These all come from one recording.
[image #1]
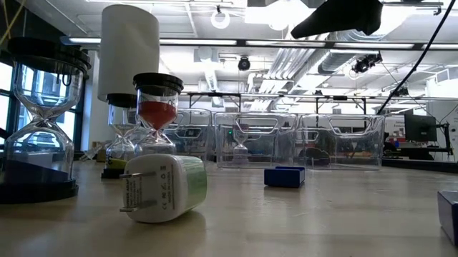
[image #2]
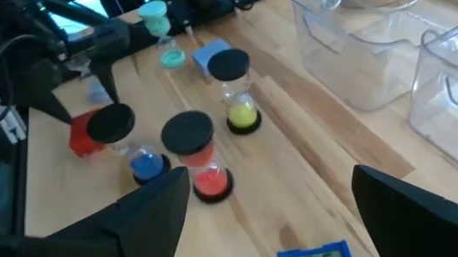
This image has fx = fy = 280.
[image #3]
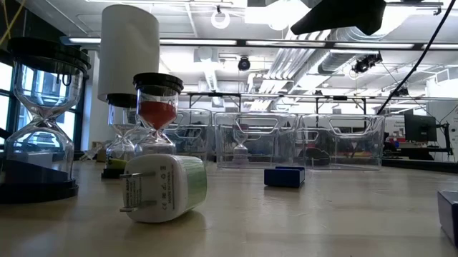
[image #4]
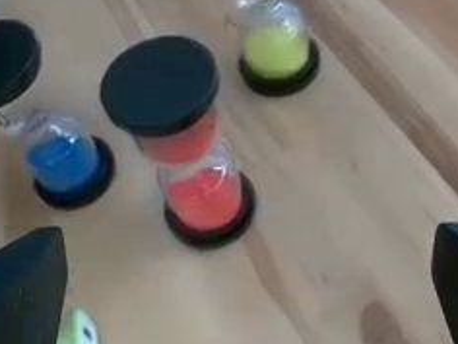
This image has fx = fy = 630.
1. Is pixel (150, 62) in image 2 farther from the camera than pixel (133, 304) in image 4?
Yes
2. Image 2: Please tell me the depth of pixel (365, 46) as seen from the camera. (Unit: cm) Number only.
26.2
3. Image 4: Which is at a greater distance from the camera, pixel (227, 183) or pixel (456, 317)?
pixel (227, 183)
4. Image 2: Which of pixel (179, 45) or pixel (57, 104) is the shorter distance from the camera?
pixel (57, 104)
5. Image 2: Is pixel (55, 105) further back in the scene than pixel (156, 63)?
No
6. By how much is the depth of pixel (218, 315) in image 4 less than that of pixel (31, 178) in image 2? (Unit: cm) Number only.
9.9
